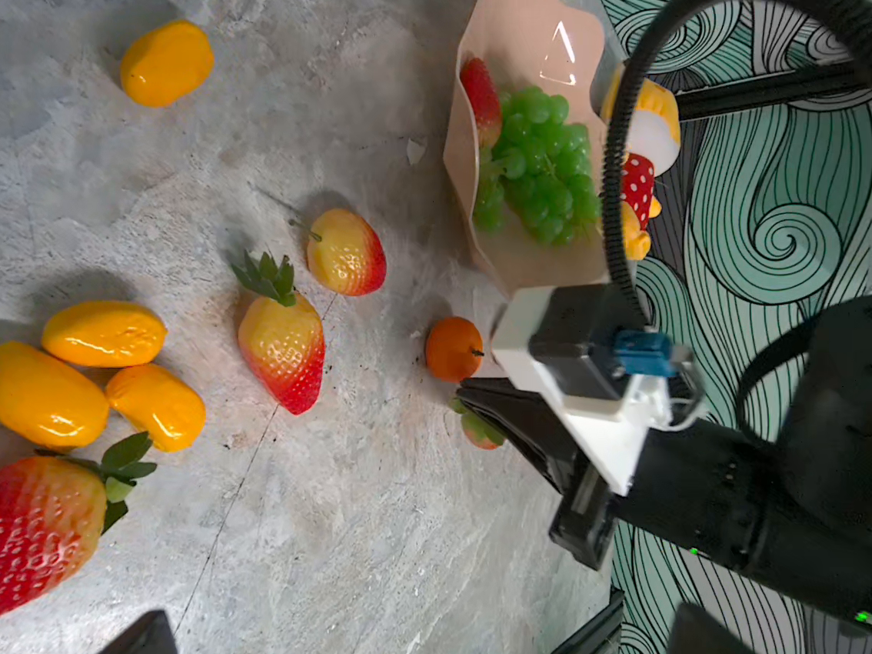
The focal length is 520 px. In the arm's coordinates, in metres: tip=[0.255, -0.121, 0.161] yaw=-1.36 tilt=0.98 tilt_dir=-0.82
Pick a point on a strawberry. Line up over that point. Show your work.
Strawberry: at (284, 348)
Spot straight below the gripper: (107, 493)
Error right in the picture ~ 0.070 m
Error up in the picture ~ 0.042 m
Picture right, in the arm's axes = (cos(yaw), sin(yaw)) = (cos(-1.36), sin(-1.36)) = (0.209, -0.978)
Picture up, in the arm's axes = (-sin(yaw), cos(yaw)) = (0.978, 0.209)
Move = error right * picture right + error up * picture up = 0.070 * (0.209, -0.978) + 0.042 * (0.978, 0.209) = (0.056, -0.060) m
Goal = tip + move = (0.255, -0.121) + (0.056, -0.060) = (0.311, -0.181) m
Distance to move = sqrt(0.056**2 + (-0.060)**2) = 0.082 m
Lined up before the move (within 0.02 m)? 0.082 >= 0.02, so no
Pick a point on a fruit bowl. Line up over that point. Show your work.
Fruit bowl: at (540, 41)
Spot straight below the gripper: (107, 493)
Error right in the picture ~ 0.306 m
Error up in the picture ~ 0.256 m
Picture right, in the arm's axes = (cos(yaw), sin(yaw)) = (cos(-1.36), sin(-1.36)) = (0.209, -0.978)
Picture up, in the arm's axes = (-sin(yaw), cos(yaw)) = (0.978, 0.209)
Move = error right * picture right + error up * picture up = 0.306 * (0.209, -0.978) + 0.256 * (0.978, 0.209) = (0.314, -0.246) m
Goal = tip + move = (0.255, -0.121) + (0.314, -0.246) = (0.569, -0.367) m
Distance to move = sqrt(0.314**2 + (-0.246)**2) = 0.399 m
Lined up before the move (within 0.02 m)? 0.399 >= 0.02, so no
